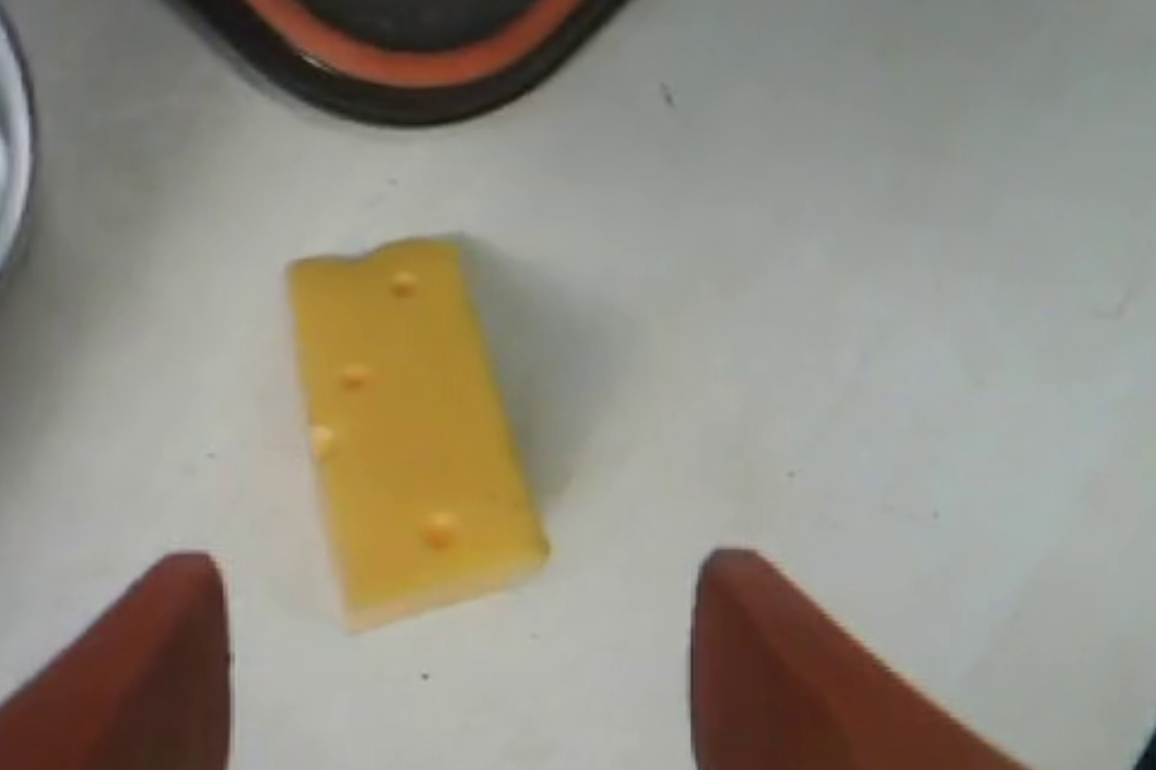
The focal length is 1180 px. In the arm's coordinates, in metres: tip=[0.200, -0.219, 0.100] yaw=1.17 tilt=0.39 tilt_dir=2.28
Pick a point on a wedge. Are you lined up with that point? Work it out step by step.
Wedge: pixel (411, 428)
Spot straight below the gripper: (386, 533)
Error right in the picture ≈ 0.006 m
Error up in the picture ≈ 0.014 m
Picture right, in the arm's axes = (cos(yaw), sin(yaw)) = (cos(1.17), sin(1.17)) = (0.390, 0.921)
Picture up, in the arm's axes = (-sin(yaw), cos(yaw)) = (-0.921, 0.390)
Move = error right × picture right + error up × picture up = 0.006 × (0.390, 0.921) + 0.014 × (-0.921, 0.390) = (-0.011, 0.011) m
New position = tip + move = (0.200, -0.219) + (-0.011, 0.011) = (0.189, -0.208) m
Distance to move = √((-0.011)² + 0.011²) = 0.016 m
Lined up (within 0.02 m)? 0.016 < 0.02, so yes
